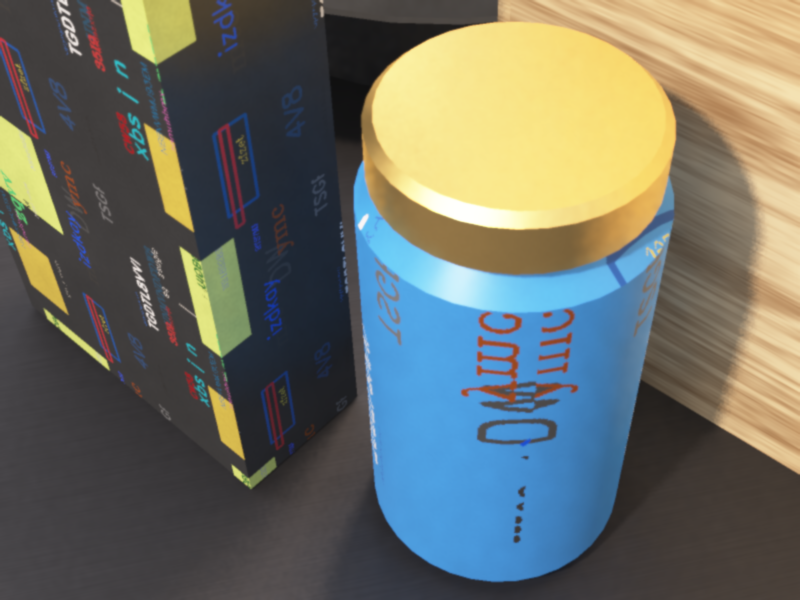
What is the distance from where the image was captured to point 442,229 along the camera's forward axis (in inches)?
7.74

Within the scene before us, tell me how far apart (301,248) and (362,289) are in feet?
0.110

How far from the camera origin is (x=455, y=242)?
19.7 cm

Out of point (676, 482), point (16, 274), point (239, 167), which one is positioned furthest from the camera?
point (16, 274)

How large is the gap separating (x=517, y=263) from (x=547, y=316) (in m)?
0.013

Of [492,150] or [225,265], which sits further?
[225,265]

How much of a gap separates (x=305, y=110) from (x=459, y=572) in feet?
0.372

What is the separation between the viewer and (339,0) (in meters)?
0.434

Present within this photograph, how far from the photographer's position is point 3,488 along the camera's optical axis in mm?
303

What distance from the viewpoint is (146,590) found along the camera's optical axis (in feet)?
0.928

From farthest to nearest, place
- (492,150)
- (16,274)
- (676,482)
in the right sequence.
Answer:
(16,274)
(676,482)
(492,150)

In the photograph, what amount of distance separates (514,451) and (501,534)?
0.032 m

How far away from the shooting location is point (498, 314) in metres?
0.204

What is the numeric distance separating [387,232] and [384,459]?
7.2cm

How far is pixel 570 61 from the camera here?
21.6cm

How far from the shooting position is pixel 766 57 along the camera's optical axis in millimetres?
231

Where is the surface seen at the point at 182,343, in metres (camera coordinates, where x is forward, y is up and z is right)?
(0.272, -0.010, -0.050)

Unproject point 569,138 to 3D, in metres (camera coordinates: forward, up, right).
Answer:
(0.202, 0.028, 0.029)

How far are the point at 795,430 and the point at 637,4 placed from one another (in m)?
0.115

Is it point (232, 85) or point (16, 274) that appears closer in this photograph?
point (232, 85)

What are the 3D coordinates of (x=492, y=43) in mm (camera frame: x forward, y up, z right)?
(221, 48, 17)

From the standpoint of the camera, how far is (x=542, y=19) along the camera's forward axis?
0.265 metres

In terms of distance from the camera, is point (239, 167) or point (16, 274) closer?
point (239, 167)
